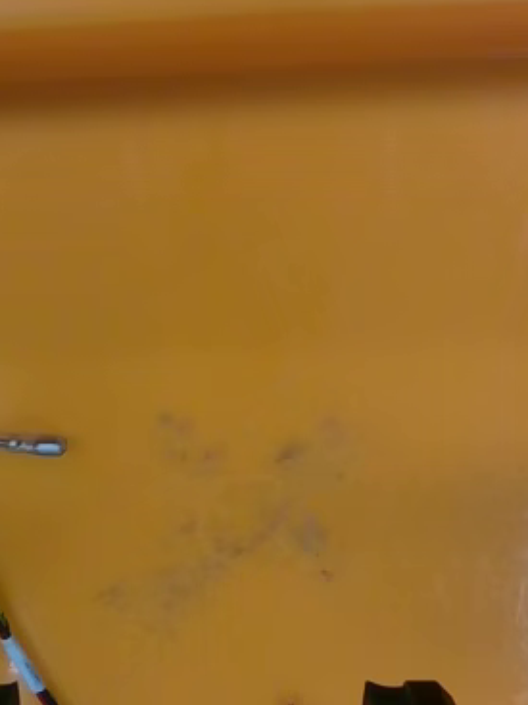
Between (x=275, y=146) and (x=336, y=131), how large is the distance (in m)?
0.017

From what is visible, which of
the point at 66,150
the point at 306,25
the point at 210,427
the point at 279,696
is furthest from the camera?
the point at 279,696

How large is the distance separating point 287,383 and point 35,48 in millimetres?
116

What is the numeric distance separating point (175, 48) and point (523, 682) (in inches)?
8.81

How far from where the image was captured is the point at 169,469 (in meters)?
0.228

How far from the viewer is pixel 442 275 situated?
21.6 centimetres

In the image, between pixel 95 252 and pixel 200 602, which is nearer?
pixel 95 252

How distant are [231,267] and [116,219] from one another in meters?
0.035

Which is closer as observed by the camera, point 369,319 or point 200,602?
point 369,319

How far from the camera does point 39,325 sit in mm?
213

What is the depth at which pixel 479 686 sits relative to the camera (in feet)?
0.842

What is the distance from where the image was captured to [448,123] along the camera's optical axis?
20.5 centimetres

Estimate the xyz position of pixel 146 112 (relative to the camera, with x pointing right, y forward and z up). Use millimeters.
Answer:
(-31, 199, 64)

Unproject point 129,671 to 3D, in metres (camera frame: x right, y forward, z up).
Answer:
(-0.044, 0.248, -0.105)

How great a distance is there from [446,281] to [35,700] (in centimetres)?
19.0

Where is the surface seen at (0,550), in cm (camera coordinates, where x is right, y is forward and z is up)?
(-8.3, 23.3, -6.2)

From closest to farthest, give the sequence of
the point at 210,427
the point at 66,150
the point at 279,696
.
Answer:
1. the point at 66,150
2. the point at 210,427
3. the point at 279,696

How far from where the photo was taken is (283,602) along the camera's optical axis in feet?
0.798

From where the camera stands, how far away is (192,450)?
0.744 feet

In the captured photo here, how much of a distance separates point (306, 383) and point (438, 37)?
0.100 meters

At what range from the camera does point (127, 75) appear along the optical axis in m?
0.189

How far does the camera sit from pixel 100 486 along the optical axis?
0.229 meters

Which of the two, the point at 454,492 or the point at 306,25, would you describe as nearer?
the point at 306,25
